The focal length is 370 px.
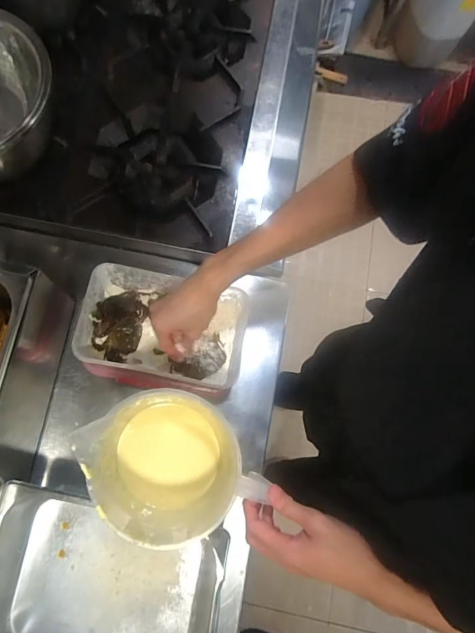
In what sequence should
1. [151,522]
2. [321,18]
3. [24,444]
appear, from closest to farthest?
[151,522]
[24,444]
[321,18]

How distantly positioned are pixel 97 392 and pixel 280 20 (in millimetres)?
793

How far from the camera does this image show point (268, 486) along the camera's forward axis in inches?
16.12

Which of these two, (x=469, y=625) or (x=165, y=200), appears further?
(x=165, y=200)

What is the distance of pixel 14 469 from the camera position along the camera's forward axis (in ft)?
1.773

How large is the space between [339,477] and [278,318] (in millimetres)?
282

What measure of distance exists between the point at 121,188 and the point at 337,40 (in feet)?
3.671

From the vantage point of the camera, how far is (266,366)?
65.5 cm

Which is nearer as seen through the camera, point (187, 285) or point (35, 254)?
point (187, 285)

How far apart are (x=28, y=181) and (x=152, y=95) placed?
11.14 inches

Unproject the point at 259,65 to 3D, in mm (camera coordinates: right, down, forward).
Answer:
(31, -468, 737)

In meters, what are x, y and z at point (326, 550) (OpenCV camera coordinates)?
(0.085, 0.235, 0.373)

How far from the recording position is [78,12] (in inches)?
28.62

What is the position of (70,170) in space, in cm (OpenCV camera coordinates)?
(-30.2, -25.7, 63.7)

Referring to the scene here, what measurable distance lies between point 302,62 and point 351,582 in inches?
33.11

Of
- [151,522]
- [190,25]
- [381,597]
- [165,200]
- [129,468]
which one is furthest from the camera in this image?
[190,25]

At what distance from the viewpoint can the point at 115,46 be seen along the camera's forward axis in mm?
708

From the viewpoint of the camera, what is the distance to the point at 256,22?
2.475ft

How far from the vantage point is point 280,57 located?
2.464ft

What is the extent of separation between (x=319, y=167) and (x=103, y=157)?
1248 millimetres

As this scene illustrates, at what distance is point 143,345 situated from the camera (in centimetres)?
60.8

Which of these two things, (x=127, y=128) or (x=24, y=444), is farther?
(x=127, y=128)

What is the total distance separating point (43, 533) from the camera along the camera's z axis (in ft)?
1.732
